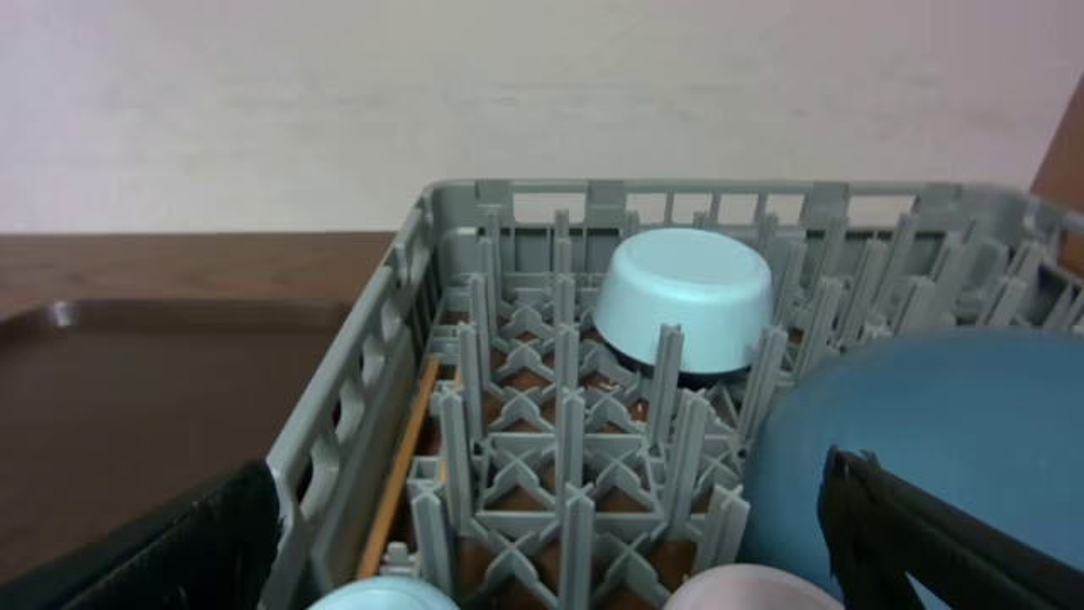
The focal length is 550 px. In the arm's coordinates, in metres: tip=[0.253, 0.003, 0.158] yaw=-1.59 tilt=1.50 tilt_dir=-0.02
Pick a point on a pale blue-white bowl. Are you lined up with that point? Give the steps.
Pale blue-white bowl: pixel (688, 305)
Going straight down, the gripper lands: below the image
Gap right in the image ~ 0.083 m
Gap up in the image ~ 0.204 m
Image right, in the arm's axes = (cos(yaw), sin(yaw)) = (cos(-1.59), sin(-1.59)) = (-0.019, -1.000)
Image up, in the arm's axes = (-sin(yaw), cos(yaw)) = (1.000, -0.019)
Move = gap right * image right + gap up * image up = 0.083 * (-0.019, -1.000) + 0.204 * (1.000, -0.019) = (0.202, -0.087) m
Target = tip + move = (0.253, 0.003) + (0.202, -0.087) = (0.455, -0.084) m
Length of the move = sqrt(0.202**2 + (-0.087)**2) = 0.220 m
Lined up (within 0.02 m)? 0.220 >= 0.02, so no
